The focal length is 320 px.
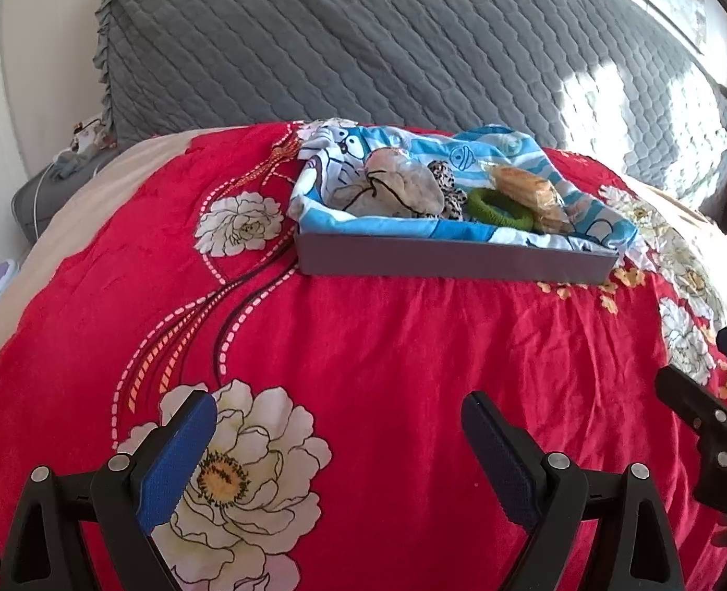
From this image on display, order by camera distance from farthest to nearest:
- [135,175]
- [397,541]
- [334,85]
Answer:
[334,85], [135,175], [397,541]

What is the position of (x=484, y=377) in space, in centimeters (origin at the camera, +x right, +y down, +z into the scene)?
(7.8, 5.2, 19.1)

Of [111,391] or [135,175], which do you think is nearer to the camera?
[111,391]

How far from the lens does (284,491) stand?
0.142 m

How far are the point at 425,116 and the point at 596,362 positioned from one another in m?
0.555

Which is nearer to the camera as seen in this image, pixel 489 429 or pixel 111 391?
pixel 489 429

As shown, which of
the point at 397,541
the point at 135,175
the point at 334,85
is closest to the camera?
the point at 397,541

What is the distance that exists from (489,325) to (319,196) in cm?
18.7

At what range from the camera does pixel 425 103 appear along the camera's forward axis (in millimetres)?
552

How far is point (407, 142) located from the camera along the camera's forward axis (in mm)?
384

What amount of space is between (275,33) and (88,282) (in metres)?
0.548

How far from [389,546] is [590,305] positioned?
0.250 meters

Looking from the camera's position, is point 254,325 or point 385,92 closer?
point 254,325

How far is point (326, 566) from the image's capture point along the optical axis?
111mm

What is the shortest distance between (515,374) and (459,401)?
45 mm

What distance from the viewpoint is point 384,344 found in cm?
21.0

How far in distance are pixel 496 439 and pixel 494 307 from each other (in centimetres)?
16.4

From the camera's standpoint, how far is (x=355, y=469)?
152mm

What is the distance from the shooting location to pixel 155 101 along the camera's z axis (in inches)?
19.07

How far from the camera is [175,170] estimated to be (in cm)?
35.7

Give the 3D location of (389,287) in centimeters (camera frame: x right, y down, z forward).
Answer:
(2.0, -0.6, 24.7)

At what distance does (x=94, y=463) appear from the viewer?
121 mm

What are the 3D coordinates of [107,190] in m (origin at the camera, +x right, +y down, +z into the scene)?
(-0.388, -0.165, 0.359)
